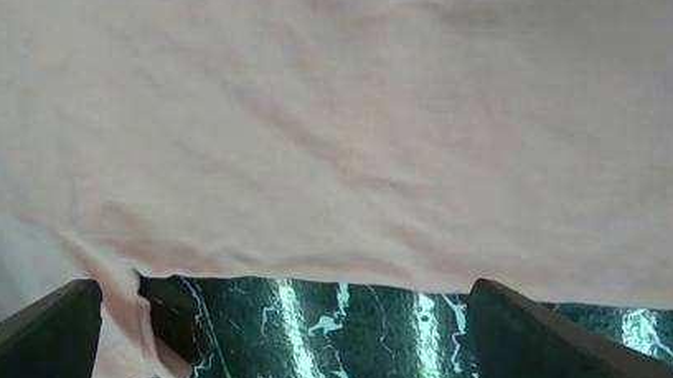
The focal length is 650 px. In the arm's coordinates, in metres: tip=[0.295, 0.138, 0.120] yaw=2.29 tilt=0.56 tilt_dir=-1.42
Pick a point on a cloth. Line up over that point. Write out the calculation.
Cloth: at (421, 47)
Going straight down, the gripper lands at: (428, 113)
Offset right in the picture ≈ -0.004 m
Offset up in the picture ≈ 0.024 m
Picture right, in the arm's axes = (cos(yaw), sin(yaw)) = (cos(2.29), sin(2.29)) = (-0.659, 0.752)
Picture up, in the arm's axes = (-sin(yaw), cos(yaw)) = (-0.752, -0.659)
Move = offset right × picture right + offset up × picture up = -0.004 × (-0.659, 0.752) + 0.024 × (-0.752, -0.659) = (-0.015, -0.019) m
New position = tip + move = (0.295, 0.138) + (-0.015, -0.019) = (0.280, 0.119) m
Distance to move = √((-0.015)² + (-0.019)²) = 0.024 m
Lined up to begin with (within 0.02 m)? 0.024 ≥ 0.02, so no
